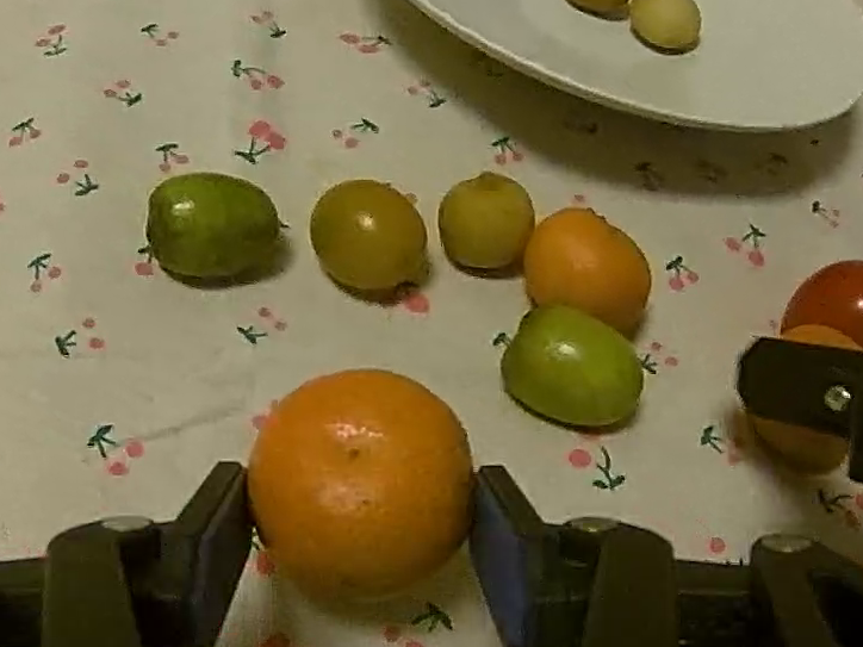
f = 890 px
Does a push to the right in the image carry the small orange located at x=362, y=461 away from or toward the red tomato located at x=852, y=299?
toward
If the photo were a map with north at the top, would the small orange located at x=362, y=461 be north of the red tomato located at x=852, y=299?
no
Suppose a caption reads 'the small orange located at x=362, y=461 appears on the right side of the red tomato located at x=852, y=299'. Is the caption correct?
no
